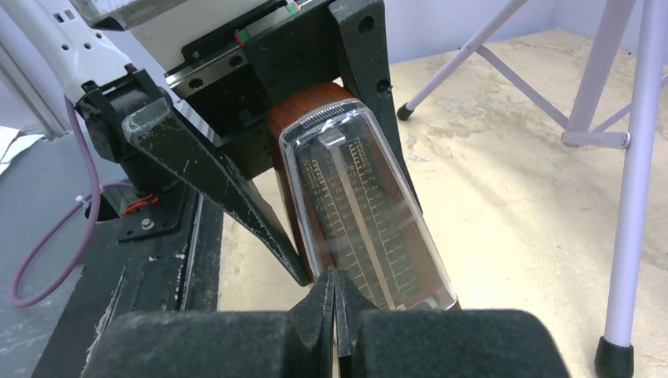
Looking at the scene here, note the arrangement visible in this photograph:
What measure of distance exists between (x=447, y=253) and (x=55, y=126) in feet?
2.401

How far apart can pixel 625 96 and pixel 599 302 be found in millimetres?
370

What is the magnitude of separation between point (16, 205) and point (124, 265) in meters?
0.258

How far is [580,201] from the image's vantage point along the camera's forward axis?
345 millimetres

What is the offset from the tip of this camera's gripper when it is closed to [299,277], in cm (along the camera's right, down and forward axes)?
(-2.0, 1.0, 4.2)

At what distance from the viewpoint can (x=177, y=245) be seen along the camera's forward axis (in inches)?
14.83

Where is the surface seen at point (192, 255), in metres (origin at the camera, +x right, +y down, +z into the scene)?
(-0.159, 0.067, 0.367)

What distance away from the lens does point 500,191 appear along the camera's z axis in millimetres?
372

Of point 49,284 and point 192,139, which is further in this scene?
point 49,284

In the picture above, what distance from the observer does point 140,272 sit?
0.352 metres

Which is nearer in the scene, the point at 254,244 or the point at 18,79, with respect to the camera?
the point at 254,244

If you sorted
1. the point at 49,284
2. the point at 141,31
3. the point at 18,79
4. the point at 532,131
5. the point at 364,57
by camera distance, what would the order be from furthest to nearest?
the point at 18,79, the point at 532,131, the point at 49,284, the point at 364,57, the point at 141,31

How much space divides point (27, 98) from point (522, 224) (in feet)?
2.634

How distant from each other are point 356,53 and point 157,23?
0.079 meters

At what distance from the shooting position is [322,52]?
159 millimetres

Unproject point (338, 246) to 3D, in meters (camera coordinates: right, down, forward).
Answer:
(-0.001, 0.024, 0.156)

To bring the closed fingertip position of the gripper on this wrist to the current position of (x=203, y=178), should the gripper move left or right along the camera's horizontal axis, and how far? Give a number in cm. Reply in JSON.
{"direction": "left", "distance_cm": 6.1}

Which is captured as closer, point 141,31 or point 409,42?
point 141,31

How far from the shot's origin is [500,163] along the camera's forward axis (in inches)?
16.06

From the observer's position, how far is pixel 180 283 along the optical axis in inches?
13.34

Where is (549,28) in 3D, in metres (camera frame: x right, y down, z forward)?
(0.450, -0.353, 0.726)

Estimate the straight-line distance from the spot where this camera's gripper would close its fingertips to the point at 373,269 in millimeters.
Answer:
20

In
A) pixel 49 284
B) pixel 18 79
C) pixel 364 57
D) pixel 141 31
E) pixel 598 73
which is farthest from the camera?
pixel 18 79

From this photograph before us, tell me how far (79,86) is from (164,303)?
230 millimetres

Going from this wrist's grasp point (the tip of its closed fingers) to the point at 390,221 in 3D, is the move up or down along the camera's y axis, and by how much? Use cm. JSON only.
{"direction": "up", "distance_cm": 2.3}

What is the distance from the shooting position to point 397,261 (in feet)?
0.531

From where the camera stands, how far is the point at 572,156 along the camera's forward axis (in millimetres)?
399
